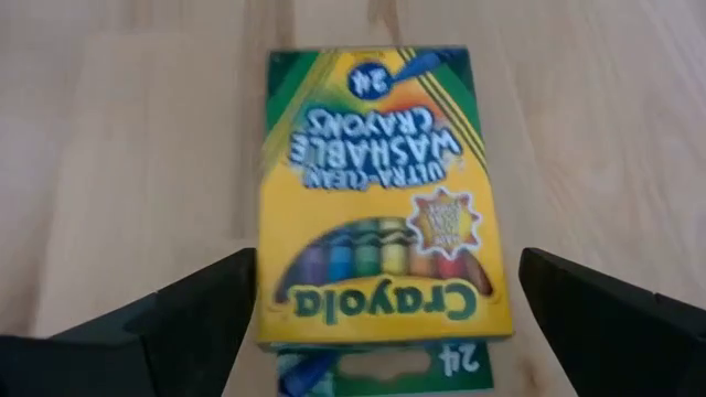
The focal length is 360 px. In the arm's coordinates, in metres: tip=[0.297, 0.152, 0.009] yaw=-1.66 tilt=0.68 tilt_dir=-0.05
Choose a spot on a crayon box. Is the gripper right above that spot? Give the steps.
Crayon box: at (381, 258)
Spot straight below the gripper: (389, 261)
Gap right in the picture ≈ -0.003 m
Gap up in the picture ≈ 0.000 m
Picture right, in the arm's axes = (cos(yaw), sin(yaw)) = (cos(-1.66), sin(-1.66)) = (-0.089, -0.996)
Picture up, in the arm's axes = (-sin(yaw), cos(yaw)) = (0.996, -0.089)
Move = gap right × picture right + gap up × picture up = -0.003 × (-0.089, -0.996) + 0.000 × (0.996, -0.089) = (0.000, 0.003) m
New position = tip + move = (0.297, 0.152) + (0.000, 0.003) = (0.297, 0.155) m
Length of the move = √(0.000² + 0.003²) = 0.003 m
Lined up (within 0.02 m)? 0.003 < 0.02, so yes
